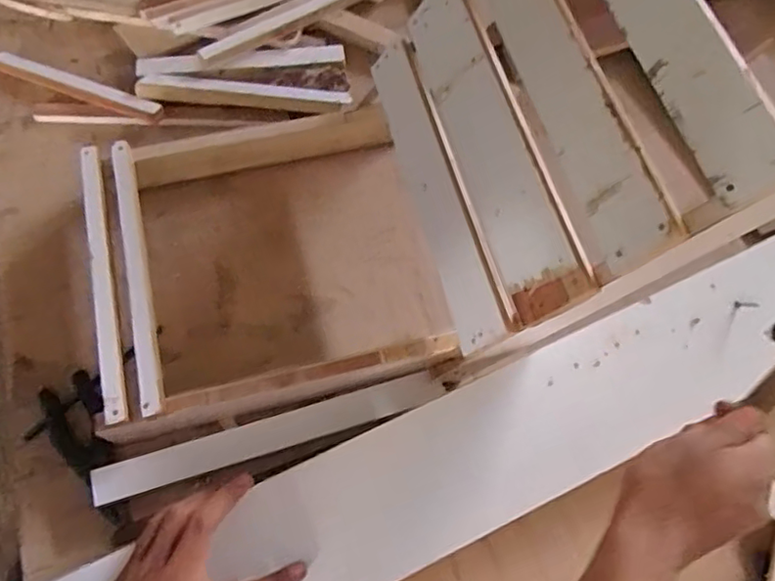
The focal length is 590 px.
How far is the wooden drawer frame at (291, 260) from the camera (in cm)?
59.6
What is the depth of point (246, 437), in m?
0.530
